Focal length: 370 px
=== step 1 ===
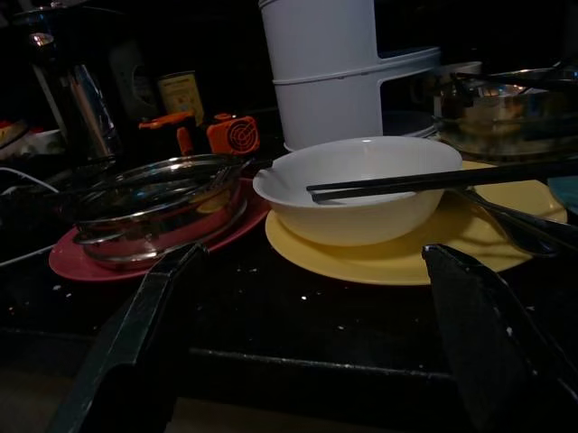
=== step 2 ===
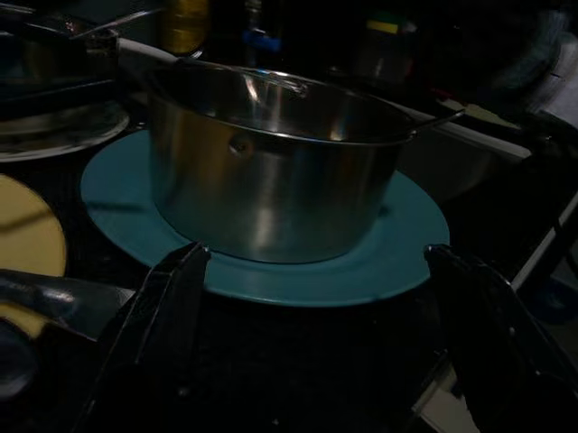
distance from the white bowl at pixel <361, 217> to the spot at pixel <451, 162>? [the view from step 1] around 91 millimetres
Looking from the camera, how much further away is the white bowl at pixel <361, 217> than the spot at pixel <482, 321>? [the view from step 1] around 152 millimetres
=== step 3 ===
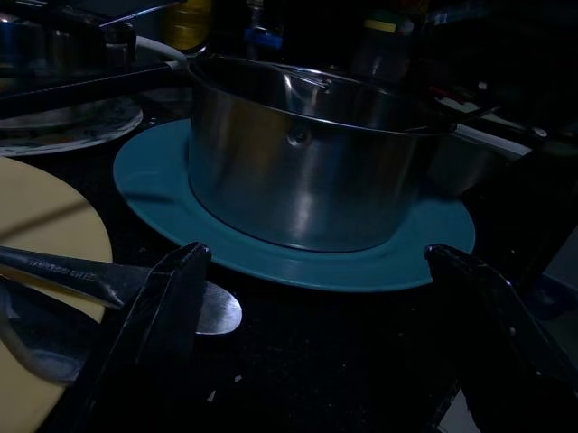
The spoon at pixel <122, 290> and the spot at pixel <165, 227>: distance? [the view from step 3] around 48 millimetres
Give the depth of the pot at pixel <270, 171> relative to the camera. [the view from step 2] around 156 millimetres
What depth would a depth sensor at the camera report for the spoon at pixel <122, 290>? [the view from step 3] around 125 millimetres
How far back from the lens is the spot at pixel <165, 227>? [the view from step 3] around 169 millimetres
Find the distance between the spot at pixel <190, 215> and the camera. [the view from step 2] around 177 millimetres
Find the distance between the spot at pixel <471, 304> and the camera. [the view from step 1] around 81 millimetres
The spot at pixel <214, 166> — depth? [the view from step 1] around 387 millimetres
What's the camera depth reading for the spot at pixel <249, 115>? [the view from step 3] around 162 millimetres
